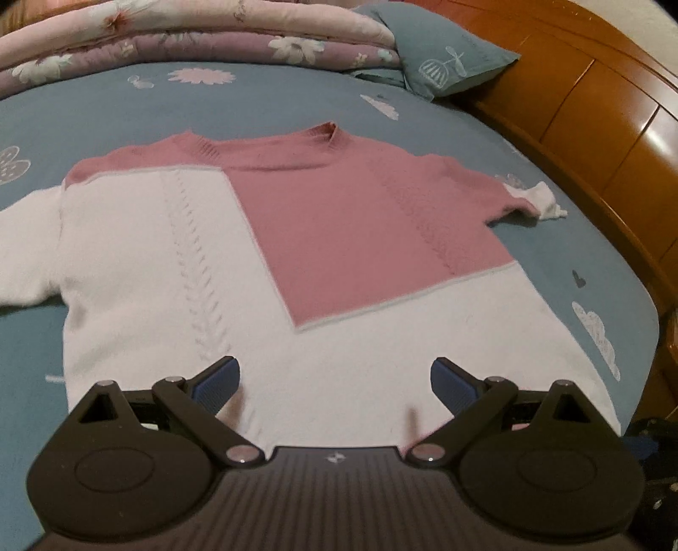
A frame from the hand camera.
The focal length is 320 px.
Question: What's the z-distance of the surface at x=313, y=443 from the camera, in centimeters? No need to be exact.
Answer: roughly 15 centimeters

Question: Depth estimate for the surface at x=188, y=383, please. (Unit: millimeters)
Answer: roughly 104 millimeters

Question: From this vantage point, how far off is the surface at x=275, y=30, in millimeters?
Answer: roughly 639 millimeters

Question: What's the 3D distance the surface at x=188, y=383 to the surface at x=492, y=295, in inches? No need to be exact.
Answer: roughly 11 inches

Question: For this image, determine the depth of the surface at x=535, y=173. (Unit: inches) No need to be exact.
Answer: roughly 28 inches

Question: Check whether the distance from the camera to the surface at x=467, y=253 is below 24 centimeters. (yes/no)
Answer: no

